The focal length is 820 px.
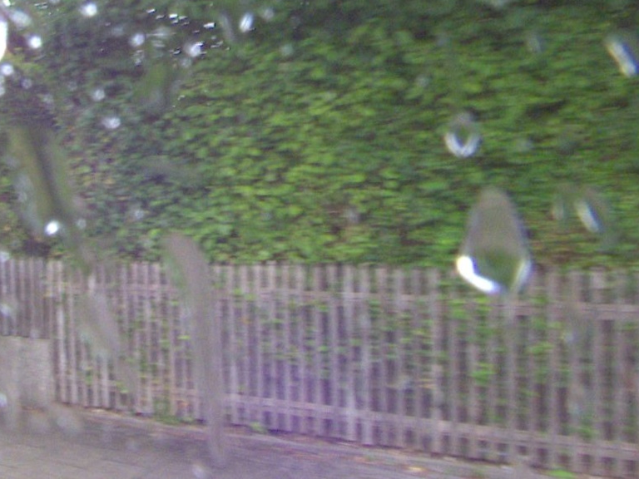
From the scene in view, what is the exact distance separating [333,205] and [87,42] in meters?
1.97

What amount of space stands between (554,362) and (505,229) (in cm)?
69

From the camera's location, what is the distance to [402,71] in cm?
477

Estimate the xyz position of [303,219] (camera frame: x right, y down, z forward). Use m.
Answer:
(-0.11, -0.12, 5.14)

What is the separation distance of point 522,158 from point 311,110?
1228 millimetres

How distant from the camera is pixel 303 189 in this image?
16.7 feet

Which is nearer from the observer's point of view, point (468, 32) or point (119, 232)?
point (468, 32)

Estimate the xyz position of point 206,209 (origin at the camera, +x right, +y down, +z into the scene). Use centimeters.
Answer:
(-73, -19, 524)

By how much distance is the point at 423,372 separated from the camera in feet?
15.0

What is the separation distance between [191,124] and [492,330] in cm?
223

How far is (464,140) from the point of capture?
4.63 m

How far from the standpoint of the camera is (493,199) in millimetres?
4594

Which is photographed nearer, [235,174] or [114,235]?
[235,174]

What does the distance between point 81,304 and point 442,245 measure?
103 inches

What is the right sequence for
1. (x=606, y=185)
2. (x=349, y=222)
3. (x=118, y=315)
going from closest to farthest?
(x=606, y=185), (x=349, y=222), (x=118, y=315)

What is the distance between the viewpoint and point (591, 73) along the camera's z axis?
431 cm

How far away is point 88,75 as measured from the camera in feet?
17.9

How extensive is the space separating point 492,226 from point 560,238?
33cm

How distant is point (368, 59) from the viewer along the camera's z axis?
472 centimetres

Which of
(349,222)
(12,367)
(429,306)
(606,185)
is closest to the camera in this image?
(606,185)

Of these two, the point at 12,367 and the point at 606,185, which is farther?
the point at 12,367

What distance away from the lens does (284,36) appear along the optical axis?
4.88 m

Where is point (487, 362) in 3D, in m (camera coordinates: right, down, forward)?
(0.87, 0.63, 4.60)
